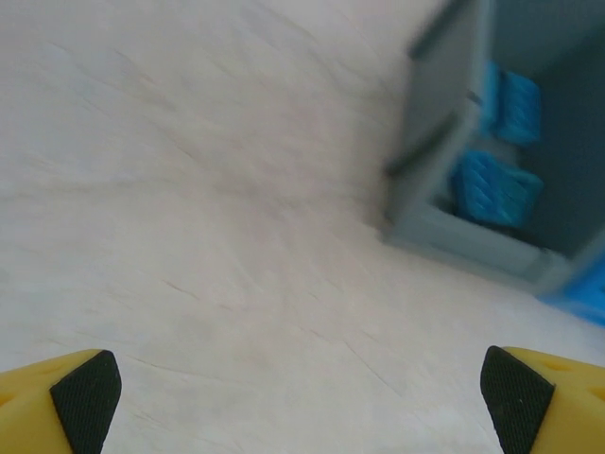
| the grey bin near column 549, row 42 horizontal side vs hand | right |
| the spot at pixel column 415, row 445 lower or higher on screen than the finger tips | lower |
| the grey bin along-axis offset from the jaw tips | 32 cm |
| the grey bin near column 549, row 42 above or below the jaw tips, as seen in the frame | above |
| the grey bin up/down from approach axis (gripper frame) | 8 cm up |
